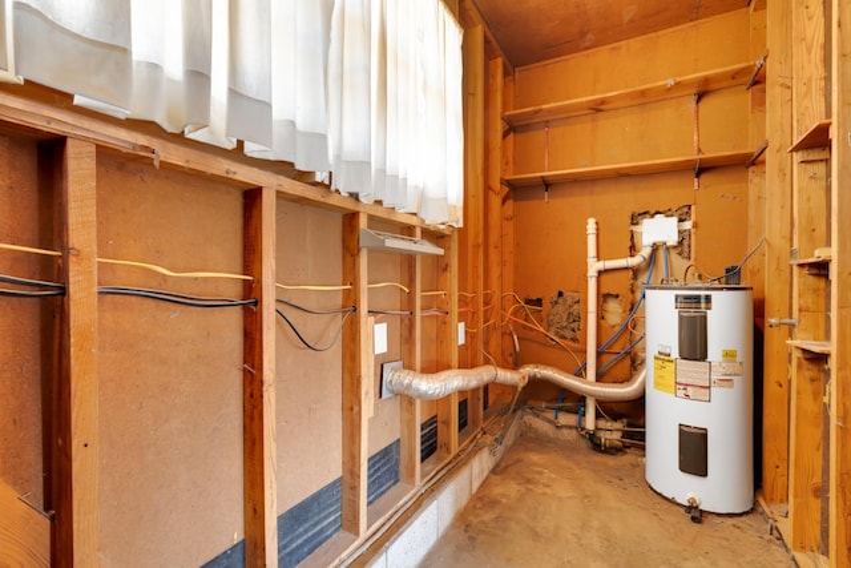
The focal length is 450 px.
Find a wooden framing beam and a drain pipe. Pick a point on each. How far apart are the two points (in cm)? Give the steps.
Wooden framing beam: at (475, 209), depth ≈ 255.7 cm
Drain pipe: at (593, 310), depth ≈ 276.5 cm
Gap across the image ≈ 95.1 cm
Depth gap = 276.5 - 255.7 = 20.8 cm
Distance = √(gap across the image² + depth gap²) = √(95.1² + 20.8²) = 97.3 cm
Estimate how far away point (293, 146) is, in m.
1.28
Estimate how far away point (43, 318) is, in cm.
102.9
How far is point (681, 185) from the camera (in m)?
2.65
